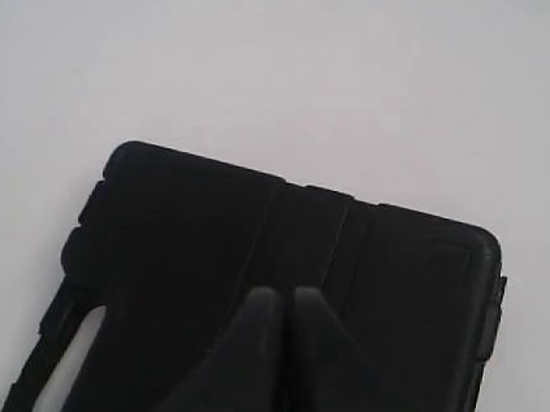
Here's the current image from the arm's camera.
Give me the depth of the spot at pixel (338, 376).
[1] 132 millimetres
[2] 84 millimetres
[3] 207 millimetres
2
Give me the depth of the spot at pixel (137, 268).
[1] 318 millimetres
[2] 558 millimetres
1
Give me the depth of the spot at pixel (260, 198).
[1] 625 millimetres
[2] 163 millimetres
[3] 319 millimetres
3
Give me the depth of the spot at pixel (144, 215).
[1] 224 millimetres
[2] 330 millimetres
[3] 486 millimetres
2
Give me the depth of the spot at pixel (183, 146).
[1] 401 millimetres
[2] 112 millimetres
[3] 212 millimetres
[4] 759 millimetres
1
